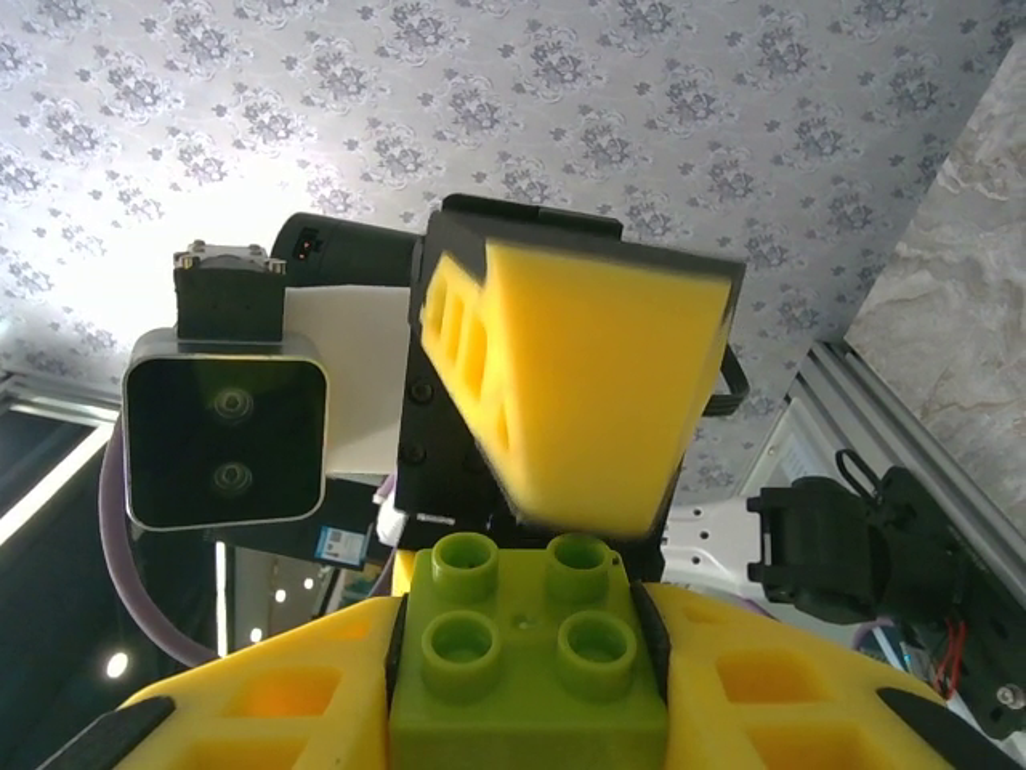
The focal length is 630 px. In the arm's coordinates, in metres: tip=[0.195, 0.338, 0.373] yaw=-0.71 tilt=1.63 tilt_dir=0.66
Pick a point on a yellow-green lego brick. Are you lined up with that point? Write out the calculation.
Yellow-green lego brick: pixel (525, 644)
Spot straight below the gripper: right of the picture
Gap right in the picture ≈ 0.006 m, after correcting for the viewing angle (in raw pixels, the point is left of the landing spot)
Gap up in the picture ≈ -0.015 m
Picture right, in the arm's axes = (cos(yaw), sin(yaw)) = (cos(-0.71), sin(-0.71)) = (0.758, -0.652)
Picture up, in the arm's axes = (-sin(yaw), cos(yaw)) = (0.652, 0.758)
Move = gap right × picture right + gap up × picture up = 0.006 × (0.758, -0.652) + (-0.015) × (0.652, 0.758) = (-0.005, -0.015) m
Goal = tip + move = (0.195, 0.338) + (-0.005, -0.015) = (0.190, 0.323) m
Distance to move = √((-0.005)² + (-0.015)²) = 0.016 m
Lined up (within 0.02 m)? 0.016 < 0.02, so yes
